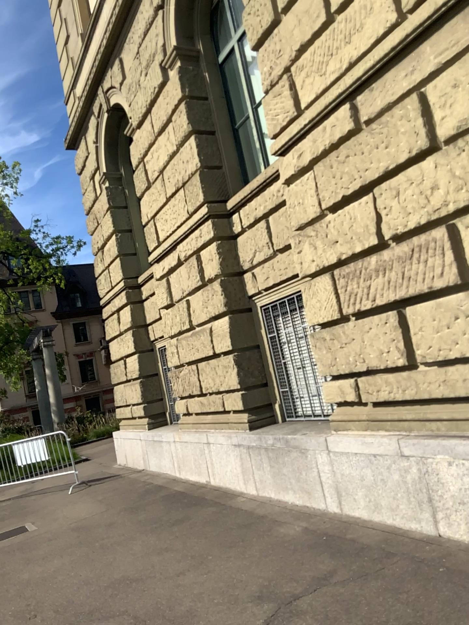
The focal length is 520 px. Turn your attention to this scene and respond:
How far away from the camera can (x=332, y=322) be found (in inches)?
190

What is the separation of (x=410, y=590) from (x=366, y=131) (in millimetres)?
3350

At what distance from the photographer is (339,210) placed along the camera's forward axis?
15.2 feet

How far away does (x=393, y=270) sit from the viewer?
4.10 m

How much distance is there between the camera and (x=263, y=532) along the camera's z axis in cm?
466

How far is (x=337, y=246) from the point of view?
468cm

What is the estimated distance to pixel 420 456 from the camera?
3.89 metres

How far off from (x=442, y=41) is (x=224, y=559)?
4.27m

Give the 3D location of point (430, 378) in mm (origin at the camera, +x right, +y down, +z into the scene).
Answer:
(1489, 551, 3918)

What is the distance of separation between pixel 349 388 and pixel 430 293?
1.28m

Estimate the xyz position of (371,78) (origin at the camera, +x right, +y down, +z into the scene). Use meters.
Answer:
(1.14, -1.87, 4.26)

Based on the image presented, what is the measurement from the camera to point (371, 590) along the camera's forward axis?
317cm

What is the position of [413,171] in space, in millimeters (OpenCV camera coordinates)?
(1340, -1007, 3863)

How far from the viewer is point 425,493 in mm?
3801

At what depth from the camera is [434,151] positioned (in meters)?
3.69
